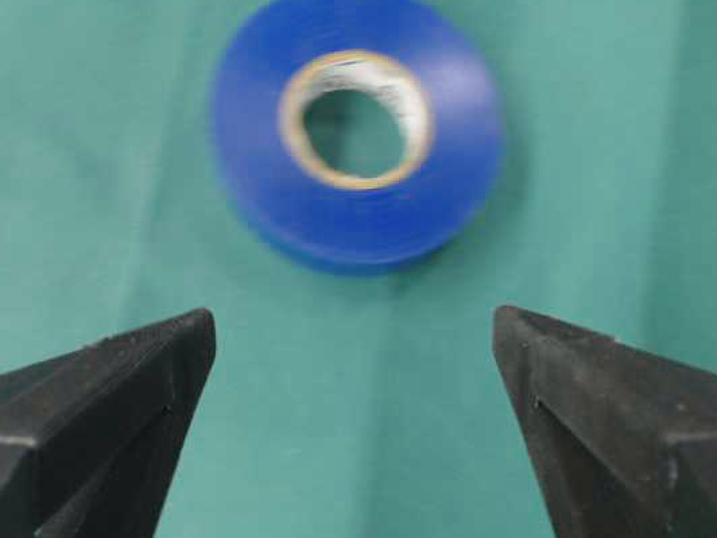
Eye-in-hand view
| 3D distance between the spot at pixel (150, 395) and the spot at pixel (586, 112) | 16.7 centimeters |
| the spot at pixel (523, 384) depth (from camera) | 13.9 centimeters |
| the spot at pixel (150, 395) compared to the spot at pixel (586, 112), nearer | the spot at pixel (150, 395) |
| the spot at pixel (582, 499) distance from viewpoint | 12.2 centimeters |
